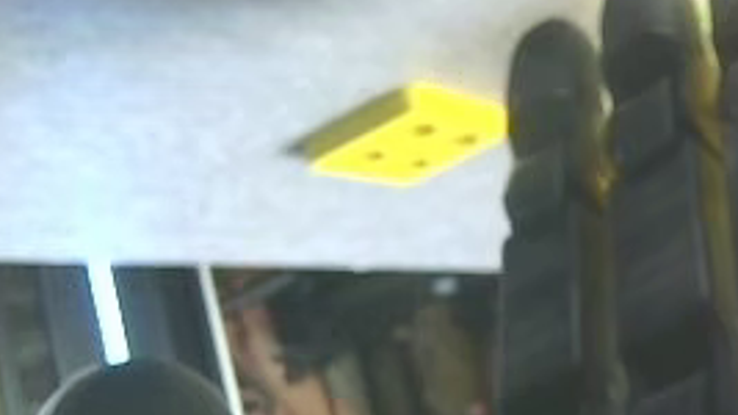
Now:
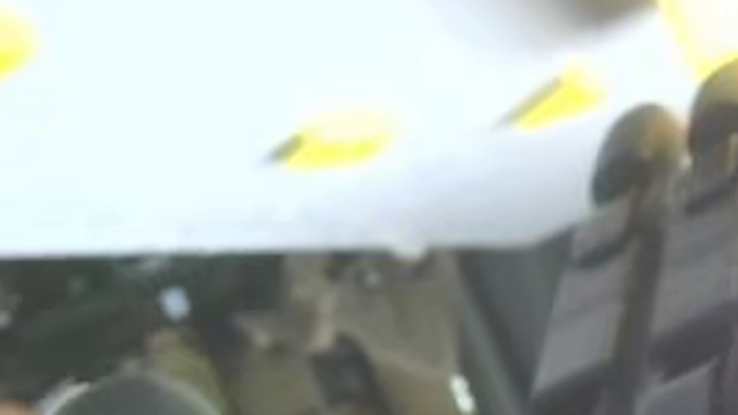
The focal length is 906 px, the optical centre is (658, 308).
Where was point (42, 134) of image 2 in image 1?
[478, 182]
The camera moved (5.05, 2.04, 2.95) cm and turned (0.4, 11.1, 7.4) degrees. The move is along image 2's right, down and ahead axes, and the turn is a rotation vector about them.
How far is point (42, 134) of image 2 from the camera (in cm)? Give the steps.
Match in image 1: (478, 182)
Lens distortion: small
With the camera's turn undone = (478, 182) rotated by (-0.4, -11.1, -7.4) degrees = (271, 218)
Disparity in x = 271 - 42 = 229 px
Pixels from centre = 271 - 658 = -387 px
Depth = (focal length · move right - pixels from centre · move ahead) / disparity = (906 · 5.05 - (-387) · 2.95) / 229 = (4575.3 - (-1141.65)) / 229 = 5716.95 / 229 = 25.0 cm
